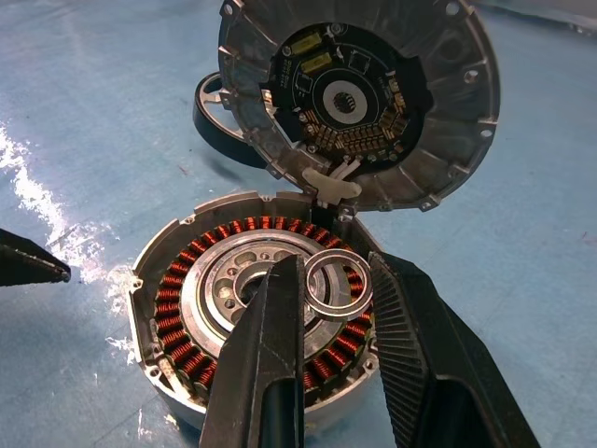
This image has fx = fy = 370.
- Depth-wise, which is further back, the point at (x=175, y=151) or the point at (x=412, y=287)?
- the point at (x=175, y=151)
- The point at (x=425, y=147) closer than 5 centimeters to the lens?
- no
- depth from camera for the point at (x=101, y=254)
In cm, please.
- 19.0 centimeters
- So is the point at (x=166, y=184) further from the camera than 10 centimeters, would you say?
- yes
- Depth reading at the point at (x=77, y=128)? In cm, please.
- 27.4 centimeters
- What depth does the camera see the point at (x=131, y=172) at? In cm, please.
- 23.7 centimeters
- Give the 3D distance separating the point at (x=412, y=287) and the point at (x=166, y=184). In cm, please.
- 18.8 centimeters
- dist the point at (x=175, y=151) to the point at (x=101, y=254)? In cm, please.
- 9.4 centimeters
